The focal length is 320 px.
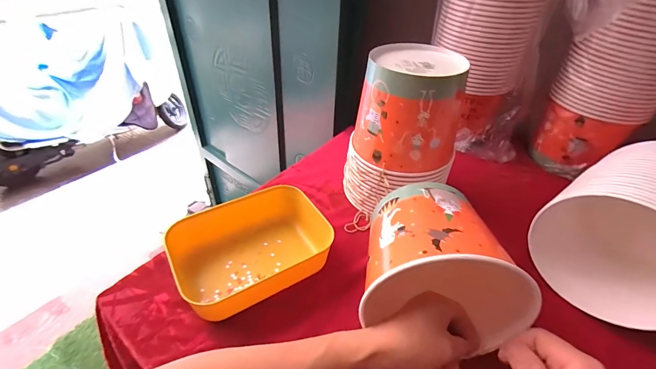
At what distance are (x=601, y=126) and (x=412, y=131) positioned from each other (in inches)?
14.88

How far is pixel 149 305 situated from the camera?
39.0 cm

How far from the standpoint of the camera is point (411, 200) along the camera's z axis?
14.25 inches

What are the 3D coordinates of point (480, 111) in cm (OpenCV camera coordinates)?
(30.0, -14.3, 63.2)

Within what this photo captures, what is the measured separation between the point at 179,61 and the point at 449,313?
3.853 feet

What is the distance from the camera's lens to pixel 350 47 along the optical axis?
2.096 ft

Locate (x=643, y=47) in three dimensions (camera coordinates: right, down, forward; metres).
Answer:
(0.450, -0.196, 0.459)

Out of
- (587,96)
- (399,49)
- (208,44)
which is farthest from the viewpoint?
(208,44)

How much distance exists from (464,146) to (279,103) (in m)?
0.472

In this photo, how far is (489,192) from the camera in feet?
2.216

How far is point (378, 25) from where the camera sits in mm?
621

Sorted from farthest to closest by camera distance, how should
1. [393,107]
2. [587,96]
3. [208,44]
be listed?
[208,44] > [587,96] > [393,107]

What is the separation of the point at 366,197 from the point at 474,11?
0.347m

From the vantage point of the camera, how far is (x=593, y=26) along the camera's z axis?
0.467 meters

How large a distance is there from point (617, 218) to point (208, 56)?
1.154 metres

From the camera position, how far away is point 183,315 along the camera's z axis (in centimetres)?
38.3

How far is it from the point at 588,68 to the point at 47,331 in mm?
1816

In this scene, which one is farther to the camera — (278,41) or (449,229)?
(278,41)

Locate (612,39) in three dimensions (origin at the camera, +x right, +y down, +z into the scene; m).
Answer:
(0.416, -0.212, 0.470)

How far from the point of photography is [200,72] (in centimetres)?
114.7

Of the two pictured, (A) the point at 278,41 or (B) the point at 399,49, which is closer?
(B) the point at 399,49

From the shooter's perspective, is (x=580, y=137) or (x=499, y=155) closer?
(x=580, y=137)

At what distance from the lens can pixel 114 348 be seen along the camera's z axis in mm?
392
